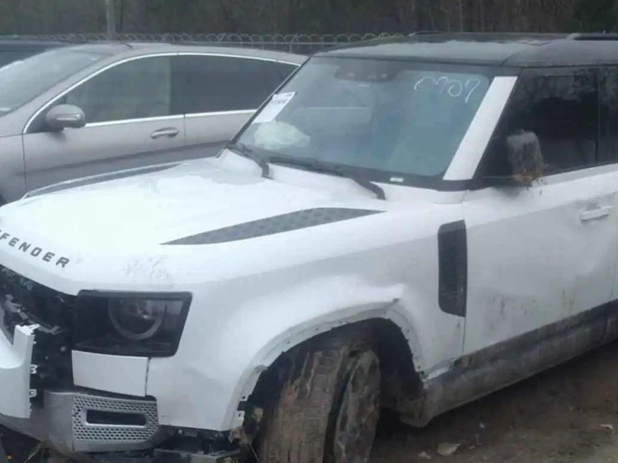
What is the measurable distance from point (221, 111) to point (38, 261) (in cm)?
440

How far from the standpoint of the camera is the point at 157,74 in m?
7.43

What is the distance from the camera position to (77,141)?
692 cm

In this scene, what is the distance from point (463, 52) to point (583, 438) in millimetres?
2075

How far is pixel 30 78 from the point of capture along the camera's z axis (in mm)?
7452

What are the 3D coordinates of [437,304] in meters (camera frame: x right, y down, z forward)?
(0.55, 0.31, 3.81)

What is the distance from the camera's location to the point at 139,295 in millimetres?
3153

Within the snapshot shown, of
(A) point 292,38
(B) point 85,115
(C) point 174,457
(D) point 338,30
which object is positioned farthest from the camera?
(D) point 338,30

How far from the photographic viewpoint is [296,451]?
3.42 m

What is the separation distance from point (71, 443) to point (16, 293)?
658 millimetres

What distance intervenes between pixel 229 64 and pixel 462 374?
454 centimetres

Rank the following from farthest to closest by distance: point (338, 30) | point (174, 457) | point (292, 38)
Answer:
point (338, 30)
point (292, 38)
point (174, 457)

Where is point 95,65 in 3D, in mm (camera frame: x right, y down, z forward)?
(-1605, -1254, 7190)

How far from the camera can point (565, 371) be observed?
17.9 ft

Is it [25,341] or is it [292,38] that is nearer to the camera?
[25,341]

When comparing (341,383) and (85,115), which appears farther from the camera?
(85,115)

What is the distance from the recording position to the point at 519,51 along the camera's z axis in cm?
441

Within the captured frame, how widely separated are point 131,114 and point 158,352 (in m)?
4.38

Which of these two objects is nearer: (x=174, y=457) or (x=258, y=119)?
(x=174, y=457)

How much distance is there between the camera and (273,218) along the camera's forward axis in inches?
143

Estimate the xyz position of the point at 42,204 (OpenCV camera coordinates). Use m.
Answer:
(-1.13, -0.11, 4.00)

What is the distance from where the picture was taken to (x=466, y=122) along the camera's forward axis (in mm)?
4149

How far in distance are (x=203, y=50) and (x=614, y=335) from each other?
14.2 ft
